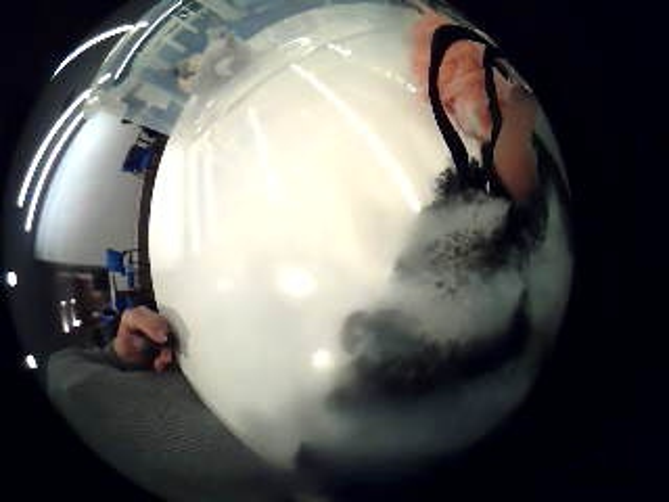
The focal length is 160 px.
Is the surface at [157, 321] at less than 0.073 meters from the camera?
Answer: No
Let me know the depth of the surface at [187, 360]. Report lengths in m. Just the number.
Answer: 0.147
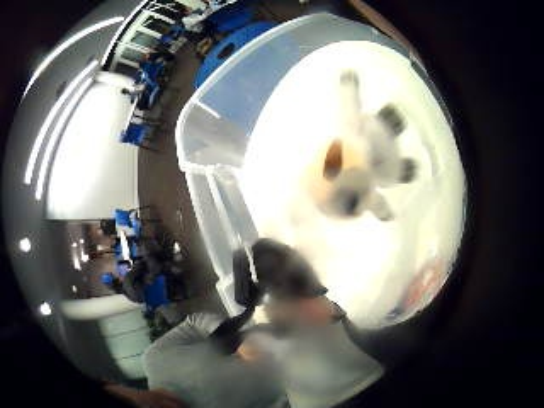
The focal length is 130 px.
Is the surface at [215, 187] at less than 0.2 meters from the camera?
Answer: Yes
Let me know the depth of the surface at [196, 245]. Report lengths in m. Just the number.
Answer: 1.694
